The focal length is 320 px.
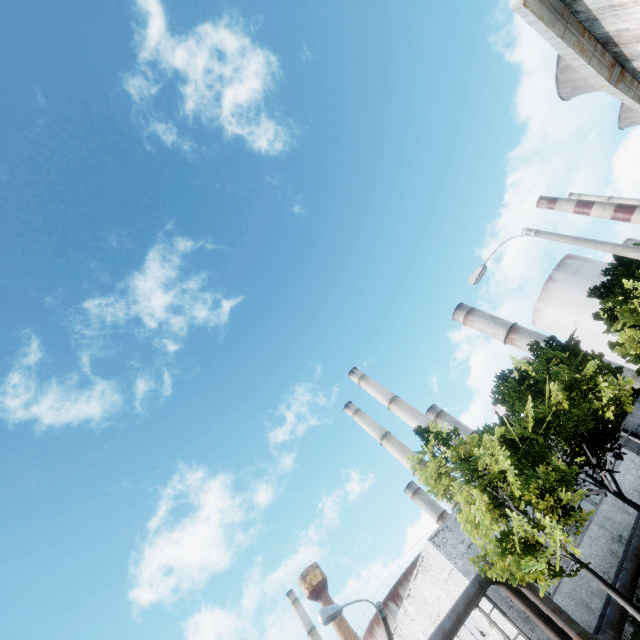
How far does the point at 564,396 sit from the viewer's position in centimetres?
1448

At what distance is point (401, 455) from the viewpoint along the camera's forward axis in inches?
1795

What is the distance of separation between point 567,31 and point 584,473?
56.8 ft

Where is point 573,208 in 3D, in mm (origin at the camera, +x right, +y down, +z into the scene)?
(61196, -26917, 77250)

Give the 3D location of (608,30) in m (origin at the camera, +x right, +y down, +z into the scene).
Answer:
(9.49, -9.53, 10.53)

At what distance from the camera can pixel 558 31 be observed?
967 cm

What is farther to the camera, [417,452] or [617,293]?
[617,293]

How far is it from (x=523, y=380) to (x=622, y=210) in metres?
79.4

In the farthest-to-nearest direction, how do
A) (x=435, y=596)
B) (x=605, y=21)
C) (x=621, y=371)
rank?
(x=621, y=371) → (x=435, y=596) → (x=605, y=21)

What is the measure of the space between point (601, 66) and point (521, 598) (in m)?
22.6

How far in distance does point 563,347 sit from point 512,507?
37.3ft

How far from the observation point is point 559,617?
42.8 ft

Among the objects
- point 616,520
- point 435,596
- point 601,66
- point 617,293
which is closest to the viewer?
point 601,66

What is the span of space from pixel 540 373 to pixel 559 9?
52.1ft

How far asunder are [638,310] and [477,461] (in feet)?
57.6

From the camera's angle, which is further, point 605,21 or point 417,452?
point 417,452

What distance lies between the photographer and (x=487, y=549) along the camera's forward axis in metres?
13.0

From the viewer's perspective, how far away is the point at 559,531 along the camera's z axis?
11.2 meters

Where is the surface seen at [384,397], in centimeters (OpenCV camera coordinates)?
(925, 1111, 4588)

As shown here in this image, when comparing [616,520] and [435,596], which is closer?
[435,596]

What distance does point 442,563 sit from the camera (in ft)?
55.5

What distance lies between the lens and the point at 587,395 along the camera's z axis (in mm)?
19219

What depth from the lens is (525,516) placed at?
12602 millimetres
